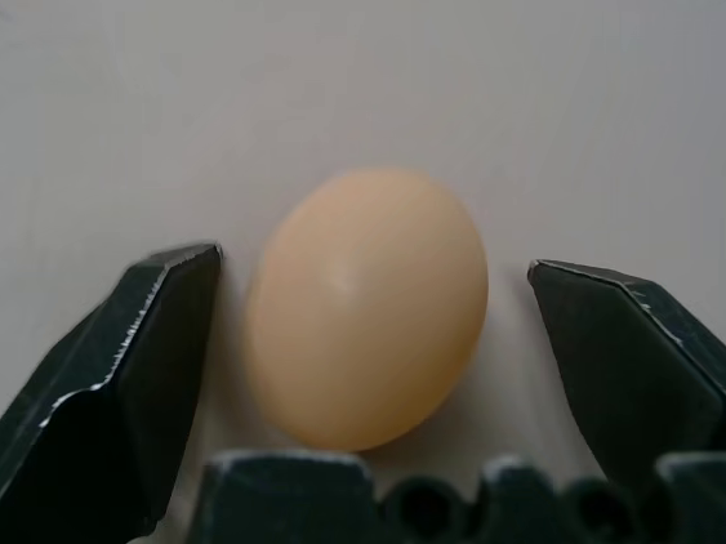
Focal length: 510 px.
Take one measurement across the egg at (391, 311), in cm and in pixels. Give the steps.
Real size ≈ 3.9 cm
Edges: (249, 296), (482, 322)
Size in pixels = √((482 − 249)² + (322 − 296)²) = 234 px
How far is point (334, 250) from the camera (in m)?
0.080
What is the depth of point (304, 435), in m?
0.077
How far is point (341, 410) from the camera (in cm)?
7.5
